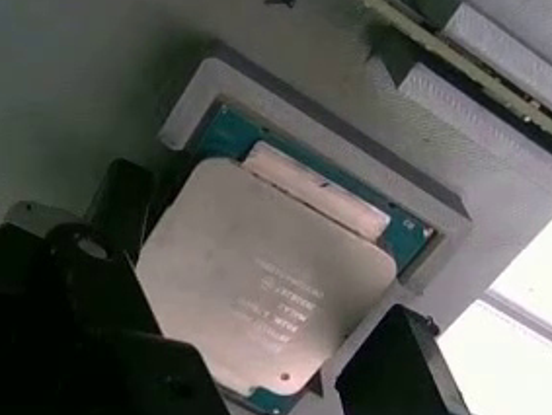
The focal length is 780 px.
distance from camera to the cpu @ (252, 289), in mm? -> roughly 145 mm
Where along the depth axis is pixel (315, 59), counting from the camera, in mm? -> roughly 143 mm
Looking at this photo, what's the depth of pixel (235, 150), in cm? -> roughly 13.7 cm
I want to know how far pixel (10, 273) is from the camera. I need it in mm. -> roughly 107 mm
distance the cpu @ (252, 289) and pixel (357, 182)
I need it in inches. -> roughly 1.1 in
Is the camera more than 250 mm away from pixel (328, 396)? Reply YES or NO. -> NO
